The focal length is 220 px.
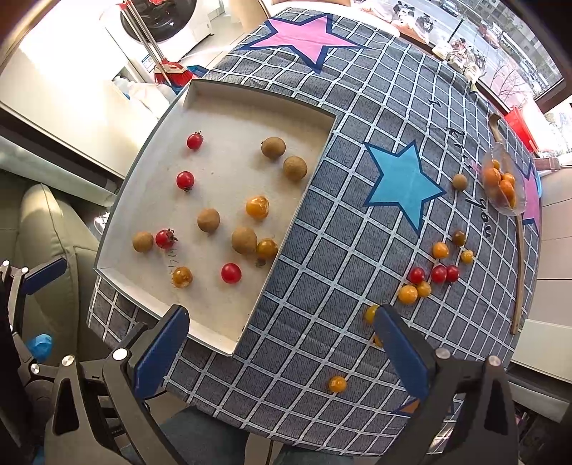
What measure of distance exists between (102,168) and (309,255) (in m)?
0.917

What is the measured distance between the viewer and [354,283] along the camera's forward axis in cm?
23.8

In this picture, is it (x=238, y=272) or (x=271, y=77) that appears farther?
(x=271, y=77)

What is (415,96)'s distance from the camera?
260 millimetres

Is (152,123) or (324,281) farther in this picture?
(152,123)

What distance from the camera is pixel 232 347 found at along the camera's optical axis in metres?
0.221

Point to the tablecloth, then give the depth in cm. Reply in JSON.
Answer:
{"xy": [321, 293], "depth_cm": 23.7}

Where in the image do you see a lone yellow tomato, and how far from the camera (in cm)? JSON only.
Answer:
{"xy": [337, 383], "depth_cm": 21.5}

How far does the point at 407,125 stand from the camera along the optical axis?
9.82 inches

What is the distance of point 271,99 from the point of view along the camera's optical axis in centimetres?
23.6

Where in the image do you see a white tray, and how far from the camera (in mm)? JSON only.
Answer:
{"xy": [285, 200], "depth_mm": 245}

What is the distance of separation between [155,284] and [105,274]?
0.243 ft

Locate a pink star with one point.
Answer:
(307,34)

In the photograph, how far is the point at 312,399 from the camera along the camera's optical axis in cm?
22.7

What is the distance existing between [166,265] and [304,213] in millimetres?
175

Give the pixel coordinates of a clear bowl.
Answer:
(507, 205)

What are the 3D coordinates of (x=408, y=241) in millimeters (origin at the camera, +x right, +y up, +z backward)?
(159, 3, -241)

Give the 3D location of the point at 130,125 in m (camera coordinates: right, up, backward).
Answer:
(-0.617, 0.492, -0.650)

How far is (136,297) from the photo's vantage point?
0.708ft

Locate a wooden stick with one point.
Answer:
(520, 271)

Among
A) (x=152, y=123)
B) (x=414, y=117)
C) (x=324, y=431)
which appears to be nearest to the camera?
(x=324, y=431)

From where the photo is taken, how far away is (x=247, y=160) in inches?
9.80

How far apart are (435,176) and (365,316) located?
0.716 feet
